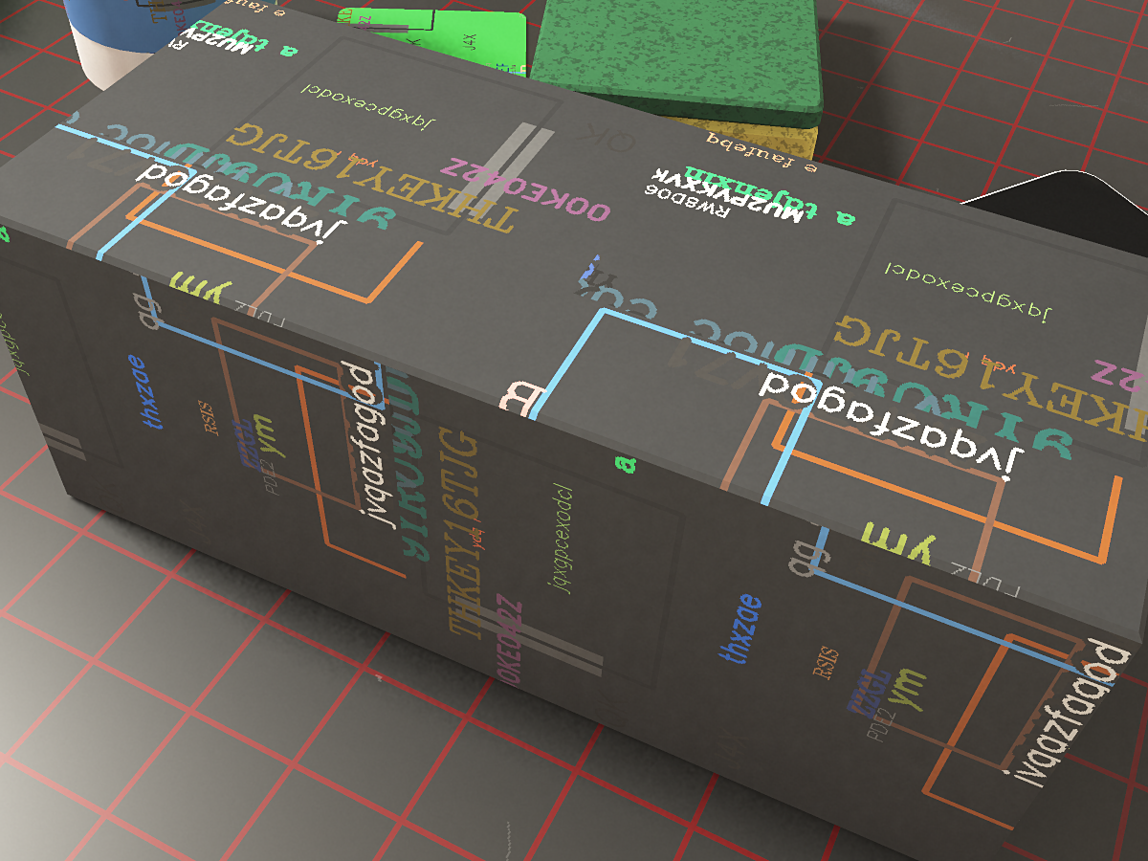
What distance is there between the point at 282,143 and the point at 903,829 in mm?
144

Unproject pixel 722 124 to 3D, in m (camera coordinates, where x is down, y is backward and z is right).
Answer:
(-0.070, -0.281, 0.034)

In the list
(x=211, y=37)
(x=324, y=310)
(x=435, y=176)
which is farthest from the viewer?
(x=211, y=37)

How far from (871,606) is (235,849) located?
0.341 feet

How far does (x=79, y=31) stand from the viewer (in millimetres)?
315

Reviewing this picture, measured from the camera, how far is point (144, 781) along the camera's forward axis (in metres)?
0.195

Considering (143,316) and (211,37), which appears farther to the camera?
(211,37)

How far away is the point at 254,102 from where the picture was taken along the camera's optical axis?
203 millimetres

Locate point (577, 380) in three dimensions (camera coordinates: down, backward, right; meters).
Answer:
(-0.007, -0.163, 0.000)

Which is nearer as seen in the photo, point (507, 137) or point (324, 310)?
point (324, 310)

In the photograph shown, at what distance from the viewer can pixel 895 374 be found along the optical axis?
16.6cm

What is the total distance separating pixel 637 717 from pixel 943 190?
6.94 inches

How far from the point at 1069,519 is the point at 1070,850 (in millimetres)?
73

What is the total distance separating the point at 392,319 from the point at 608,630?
0.185ft

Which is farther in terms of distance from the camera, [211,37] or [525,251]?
[211,37]

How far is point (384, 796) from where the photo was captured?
0.195 metres

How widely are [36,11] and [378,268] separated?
235 millimetres

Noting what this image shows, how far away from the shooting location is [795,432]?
158 millimetres

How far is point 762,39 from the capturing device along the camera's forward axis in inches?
11.58

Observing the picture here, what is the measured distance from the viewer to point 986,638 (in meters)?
0.150

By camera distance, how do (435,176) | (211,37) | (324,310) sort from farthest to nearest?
(211,37) > (435,176) > (324,310)

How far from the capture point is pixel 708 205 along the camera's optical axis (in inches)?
7.47

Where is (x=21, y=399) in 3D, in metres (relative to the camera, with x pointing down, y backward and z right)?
(-0.006, -0.249, -0.112)
